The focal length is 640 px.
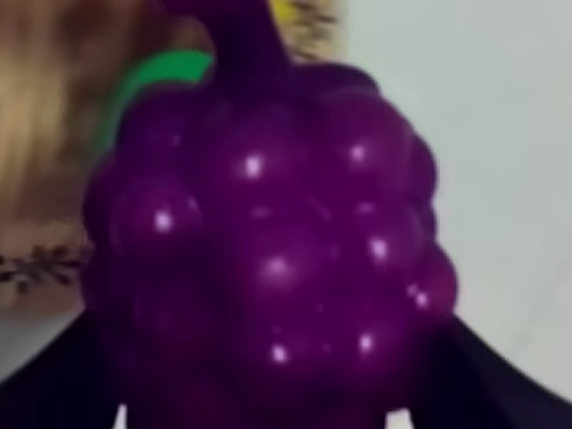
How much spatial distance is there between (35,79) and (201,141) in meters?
0.237

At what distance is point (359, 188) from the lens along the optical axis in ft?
0.326

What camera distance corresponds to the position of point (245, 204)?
95 millimetres

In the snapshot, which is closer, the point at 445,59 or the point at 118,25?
the point at 118,25

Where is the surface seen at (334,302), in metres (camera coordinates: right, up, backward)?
(0.008, -0.014, -0.098)

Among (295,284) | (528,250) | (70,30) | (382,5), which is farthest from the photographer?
(528,250)

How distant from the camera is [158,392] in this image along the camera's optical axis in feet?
0.340

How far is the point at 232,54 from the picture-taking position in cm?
10.5

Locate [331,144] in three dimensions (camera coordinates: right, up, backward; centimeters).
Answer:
(0.7, 1.1, -9.9)

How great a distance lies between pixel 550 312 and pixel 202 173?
1.327 feet

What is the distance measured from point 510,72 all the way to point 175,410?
0.366 meters

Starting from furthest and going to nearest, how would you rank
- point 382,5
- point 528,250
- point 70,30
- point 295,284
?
1. point 528,250
2. point 382,5
3. point 70,30
4. point 295,284

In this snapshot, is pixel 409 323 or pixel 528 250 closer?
pixel 409 323

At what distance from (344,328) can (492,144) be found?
334 mm

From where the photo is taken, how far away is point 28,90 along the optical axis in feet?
0.973

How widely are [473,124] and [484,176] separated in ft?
0.116

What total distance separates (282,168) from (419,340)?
3.7 centimetres

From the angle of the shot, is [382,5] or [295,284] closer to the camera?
[295,284]

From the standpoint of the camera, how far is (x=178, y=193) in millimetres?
97

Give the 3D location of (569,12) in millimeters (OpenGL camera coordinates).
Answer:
(209, 147, -416)

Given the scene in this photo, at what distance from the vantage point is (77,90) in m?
0.305

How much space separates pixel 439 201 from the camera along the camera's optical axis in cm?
39.1

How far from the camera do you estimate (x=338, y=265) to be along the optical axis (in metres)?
0.098
